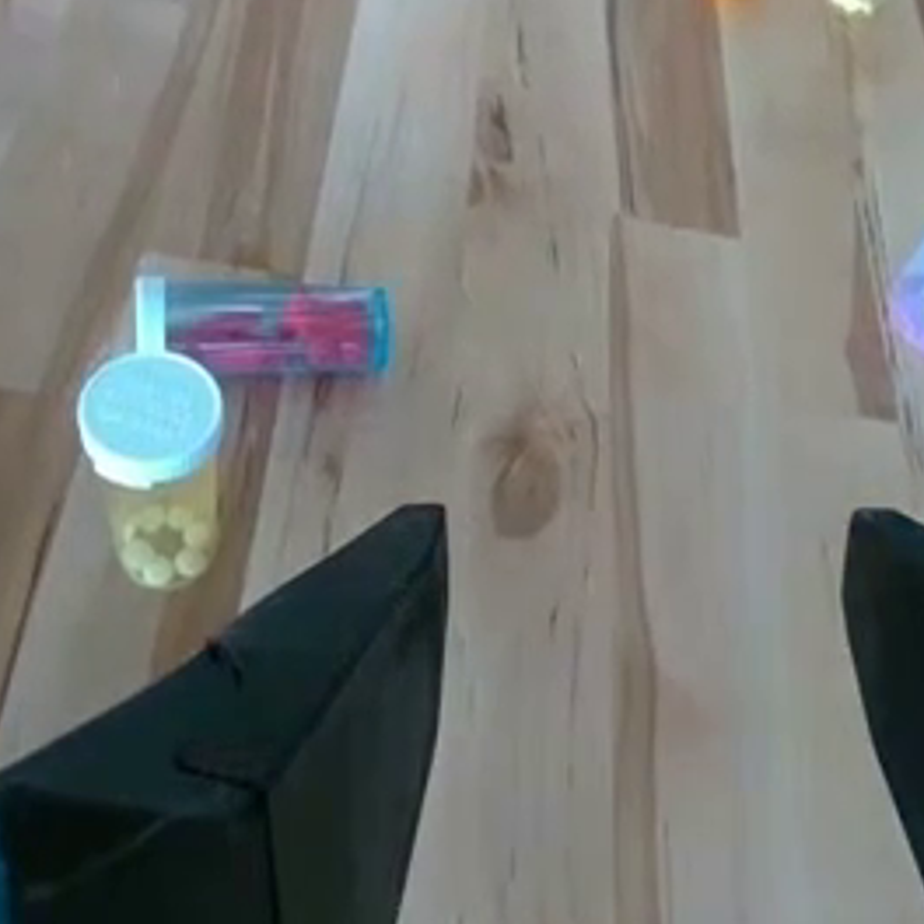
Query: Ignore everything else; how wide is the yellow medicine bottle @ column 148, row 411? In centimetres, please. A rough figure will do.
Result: 2 centimeters
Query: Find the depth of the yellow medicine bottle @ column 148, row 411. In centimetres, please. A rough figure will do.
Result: 22 centimeters
